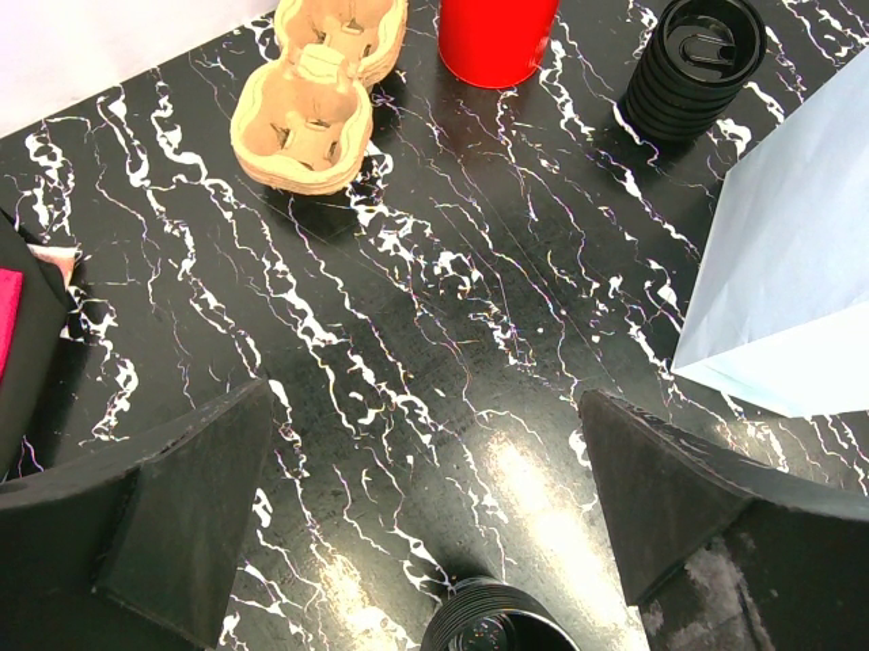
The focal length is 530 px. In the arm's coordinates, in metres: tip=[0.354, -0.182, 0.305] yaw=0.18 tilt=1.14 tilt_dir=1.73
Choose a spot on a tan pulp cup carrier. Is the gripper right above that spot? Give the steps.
Tan pulp cup carrier: at (303, 121)
Going straight down, the gripper lands at: (416, 452)
Offset right in the image ≈ -0.106 m
Offset up in the image ≈ 0.283 m
Image right, in the arm's axes = (cos(yaw), sin(yaw)) = (cos(0.18), sin(0.18)) = (0.984, 0.179)
Image up, in the arm's axes = (-sin(yaw), cos(yaw)) = (-0.179, 0.984)
Move = offset right × image right + offset up × image up = -0.106 × (0.984, 0.179) + 0.283 × (-0.179, 0.984) = (-0.155, 0.259) m
Target = tip + move = (0.354, -0.182) + (-0.155, 0.259) = (0.199, 0.077) m
Distance to move = √((-0.155)² + 0.259²) = 0.302 m
Lined up (within 0.02 m)? 0.302 ≥ 0.02, so no
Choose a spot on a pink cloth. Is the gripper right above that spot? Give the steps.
Pink cloth: at (10, 278)
Going straight down, the gripper lands at: (416, 452)
Offset right in the image ≈ -0.310 m
Offset up in the image ≈ 0.121 m
Image right, in the arm's axes = (cos(yaw), sin(yaw)) = (cos(0.18), sin(0.18)) = (0.984, 0.179)
Image up, in the arm's axes = (-sin(yaw), cos(yaw)) = (-0.179, 0.984)
Move = offset right × image right + offset up × image up = -0.310 × (0.984, 0.179) + 0.121 × (-0.179, 0.984) = (-0.327, 0.064) m
Target = tip + move = (0.354, -0.182) + (-0.327, 0.064) = (0.027, -0.118) m
Distance to move = √((-0.327)² + 0.064²) = 0.333 m
Lined up (within 0.02 m)? 0.333 ≥ 0.02, so no
